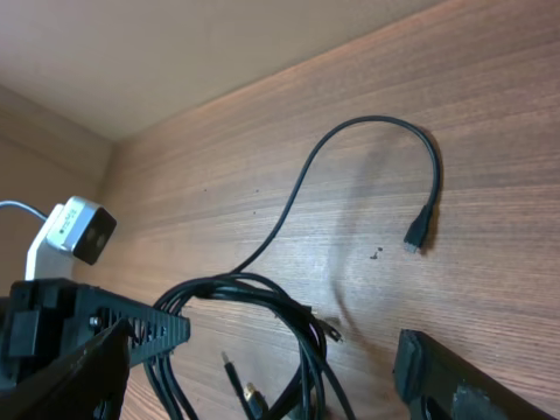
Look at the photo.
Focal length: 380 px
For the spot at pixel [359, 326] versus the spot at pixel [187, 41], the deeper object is the spot at pixel [187, 41].
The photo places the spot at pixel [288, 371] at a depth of three hundred eighty-six millimetres.
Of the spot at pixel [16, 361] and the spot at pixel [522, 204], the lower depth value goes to the spot at pixel [16, 361].
